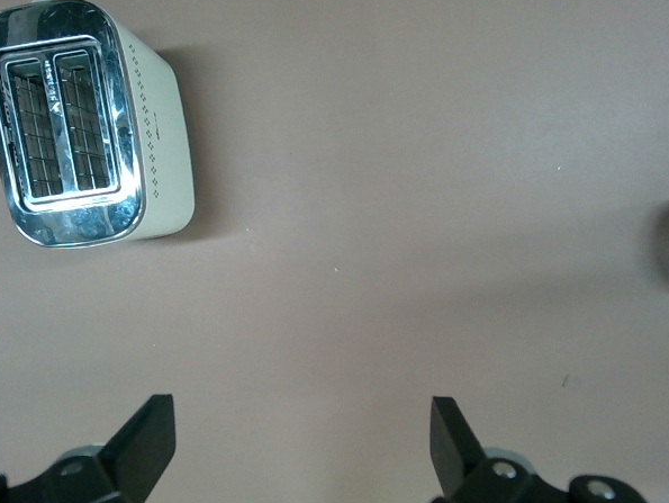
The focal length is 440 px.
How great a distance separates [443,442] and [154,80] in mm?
528

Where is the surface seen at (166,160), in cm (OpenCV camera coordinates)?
(-20.3, -11.0, 52.5)

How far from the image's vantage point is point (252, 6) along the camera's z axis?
0.599 meters

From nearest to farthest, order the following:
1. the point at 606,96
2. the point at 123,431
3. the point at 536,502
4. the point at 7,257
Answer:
the point at 536,502 < the point at 123,431 < the point at 606,96 < the point at 7,257

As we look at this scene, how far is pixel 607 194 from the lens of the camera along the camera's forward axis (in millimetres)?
610

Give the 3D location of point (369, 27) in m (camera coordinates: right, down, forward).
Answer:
(0.047, -0.306, 0.598)

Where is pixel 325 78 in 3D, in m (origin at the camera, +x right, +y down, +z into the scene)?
(-0.013, -0.240, 0.606)

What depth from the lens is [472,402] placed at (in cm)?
64.6

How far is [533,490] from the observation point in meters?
0.100

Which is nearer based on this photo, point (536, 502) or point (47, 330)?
point (536, 502)

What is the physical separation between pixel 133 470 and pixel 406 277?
1.757 feet

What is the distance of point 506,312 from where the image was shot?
631 mm

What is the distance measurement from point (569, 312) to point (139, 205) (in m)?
0.588

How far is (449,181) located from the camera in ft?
2.017

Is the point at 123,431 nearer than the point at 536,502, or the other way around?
the point at 536,502

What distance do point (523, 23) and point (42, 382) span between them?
87.7 cm

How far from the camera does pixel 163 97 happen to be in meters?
0.537

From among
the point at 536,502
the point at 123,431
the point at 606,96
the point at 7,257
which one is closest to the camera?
the point at 536,502

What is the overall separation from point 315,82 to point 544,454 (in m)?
0.641

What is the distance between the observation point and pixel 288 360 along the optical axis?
0.648 meters

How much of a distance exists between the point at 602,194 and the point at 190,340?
629mm

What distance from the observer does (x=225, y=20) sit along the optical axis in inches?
23.71

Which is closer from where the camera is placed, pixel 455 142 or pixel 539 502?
pixel 539 502
